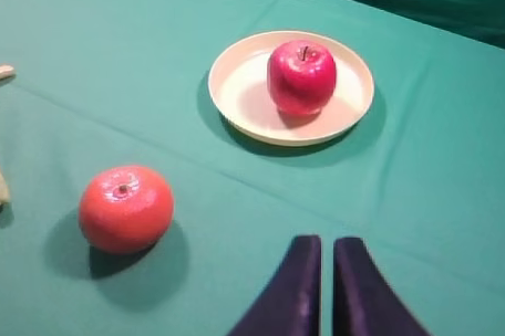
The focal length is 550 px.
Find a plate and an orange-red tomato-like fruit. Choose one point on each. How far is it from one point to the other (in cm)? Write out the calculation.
Plate: pixel (237, 86), depth ≈ 62.5 cm
Orange-red tomato-like fruit: pixel (124, 208), depth ≈ 44.1 cm
Offset across the image ≈ 12.6 cm
Depth offset = 62.5 − 44.1 = 18.4 cm
Total distance = √(offset across the image² + depth offset²) = √(12.6² + 18.4²) = 22.3 cm
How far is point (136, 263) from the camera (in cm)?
46.8
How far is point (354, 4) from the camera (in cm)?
77.0
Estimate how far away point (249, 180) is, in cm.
53.8
